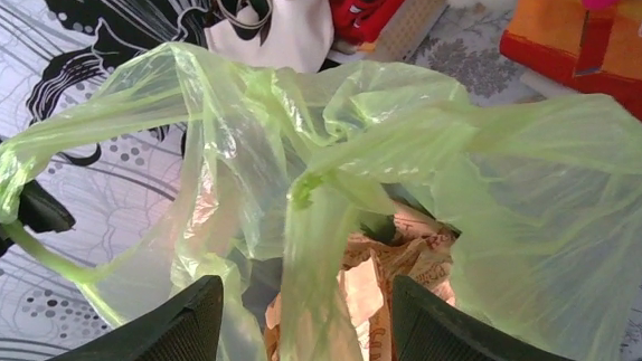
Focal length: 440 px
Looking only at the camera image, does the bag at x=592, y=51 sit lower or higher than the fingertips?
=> higher
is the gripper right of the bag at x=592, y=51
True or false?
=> false
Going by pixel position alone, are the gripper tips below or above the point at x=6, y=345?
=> above
